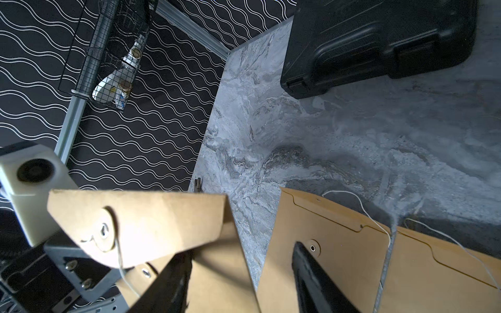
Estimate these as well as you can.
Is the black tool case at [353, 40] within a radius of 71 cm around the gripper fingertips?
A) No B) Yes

B

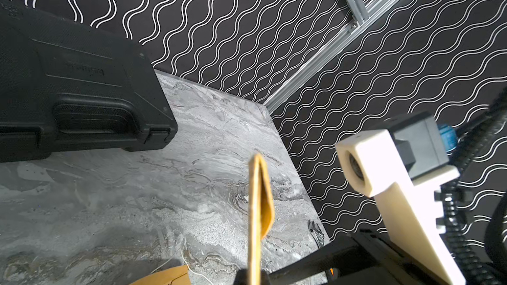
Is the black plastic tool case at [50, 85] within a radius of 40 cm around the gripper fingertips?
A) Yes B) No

A

